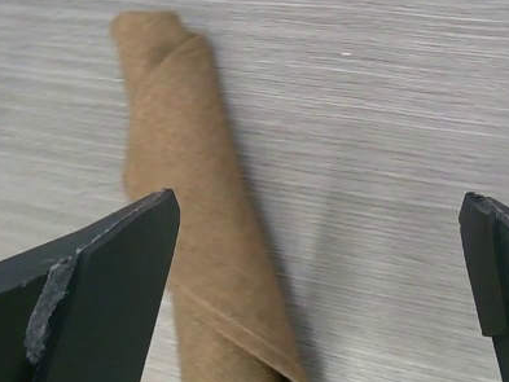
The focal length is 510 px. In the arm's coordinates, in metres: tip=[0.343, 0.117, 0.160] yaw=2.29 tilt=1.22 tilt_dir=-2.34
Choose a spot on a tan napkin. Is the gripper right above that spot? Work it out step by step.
Tan napkin: at (244, 377)
Spot straight below the gripper: (376, 266)
Offset right in the picture ≈ -0.062 m
Offset up in the picture ≈ -0.056 m
Picture right, in the arm's axes = (cos(yaw), sin(yaw)) = (cos(2.29), sin(2.29)) = (-0.659, 0.752)
Picture up, in the arm's axes = (-sin(yaw), cos(yaw)) = (-0.752, -0.659)
Move = offset right · picture right + offset up · picture up = -0.062 · (-0.659, 0.752) + (-0.056) · (-0.752, -0.659) = (0.083, -0.010) m
New position = tip + move = (0.343, 0.117) + (0.083, -0.010) = (0.426, 0.107) m
Length of the move = √(0.083² + (-0.010)²) = 0.084 m
Lined up (within 0.02 m)? 0.084 ≥ 0.02, so no
